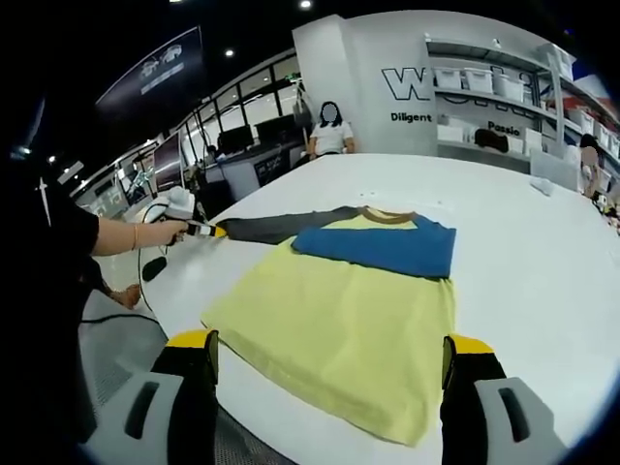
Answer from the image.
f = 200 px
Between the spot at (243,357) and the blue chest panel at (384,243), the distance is 0.303 m.
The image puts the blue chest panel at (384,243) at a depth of 0.370 m.
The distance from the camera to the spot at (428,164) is 0.769 m.
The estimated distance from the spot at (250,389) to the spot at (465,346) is 0.235 m.
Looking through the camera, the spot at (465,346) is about 0.073 m away.
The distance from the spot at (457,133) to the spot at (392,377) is 2.120 m.
